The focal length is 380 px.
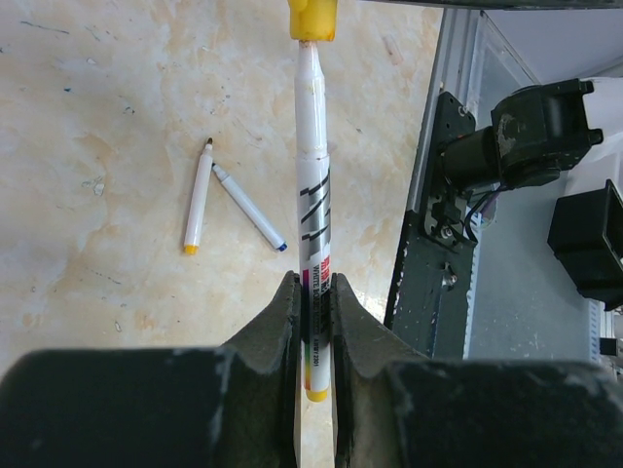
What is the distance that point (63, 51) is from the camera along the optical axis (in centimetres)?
23.5

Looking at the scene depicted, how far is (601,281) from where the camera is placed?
1.958 ft

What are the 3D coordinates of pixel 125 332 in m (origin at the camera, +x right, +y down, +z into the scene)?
(-0.118, 0.060, 0.232)

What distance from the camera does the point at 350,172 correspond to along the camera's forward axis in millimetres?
370

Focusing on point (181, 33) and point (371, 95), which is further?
point (371, 95)

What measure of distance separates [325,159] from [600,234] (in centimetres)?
59.0

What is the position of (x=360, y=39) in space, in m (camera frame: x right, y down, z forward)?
(0.048, -0.210, 0.407)

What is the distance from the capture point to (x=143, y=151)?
0.836 feet

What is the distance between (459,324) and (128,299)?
0.342 m

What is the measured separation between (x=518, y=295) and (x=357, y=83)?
0.359 metres

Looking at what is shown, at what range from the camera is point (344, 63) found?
38.7cm

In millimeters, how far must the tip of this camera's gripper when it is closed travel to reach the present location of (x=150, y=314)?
146

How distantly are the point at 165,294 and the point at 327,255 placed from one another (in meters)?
0.169

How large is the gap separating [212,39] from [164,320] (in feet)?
0.713

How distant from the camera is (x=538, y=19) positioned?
592mm

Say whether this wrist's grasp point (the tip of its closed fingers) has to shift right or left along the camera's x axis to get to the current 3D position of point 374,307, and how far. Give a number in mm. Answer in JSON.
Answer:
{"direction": "right", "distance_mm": 54}

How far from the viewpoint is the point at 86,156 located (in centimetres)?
23.4

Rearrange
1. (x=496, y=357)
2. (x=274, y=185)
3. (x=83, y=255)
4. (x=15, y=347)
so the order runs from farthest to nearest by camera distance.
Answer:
(x=496, y=357), (x=274, y=185), (x=83, y=255), (x=15, y=347)

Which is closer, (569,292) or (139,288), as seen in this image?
(139,288)

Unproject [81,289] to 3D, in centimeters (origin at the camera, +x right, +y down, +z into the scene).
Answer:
(-13.9, 3.2, 22.2)

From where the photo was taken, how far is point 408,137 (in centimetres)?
43.2

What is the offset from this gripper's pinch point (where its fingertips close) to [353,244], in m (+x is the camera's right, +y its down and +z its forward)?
(0.034, -0.010, 0.208)

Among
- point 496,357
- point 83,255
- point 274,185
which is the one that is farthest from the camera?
point 496,357

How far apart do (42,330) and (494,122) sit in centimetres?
40.7

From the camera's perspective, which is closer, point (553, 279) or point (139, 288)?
point (139, 288)

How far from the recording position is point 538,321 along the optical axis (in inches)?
21.45

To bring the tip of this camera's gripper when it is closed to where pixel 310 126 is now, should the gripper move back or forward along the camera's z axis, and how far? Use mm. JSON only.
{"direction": "back", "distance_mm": 49}
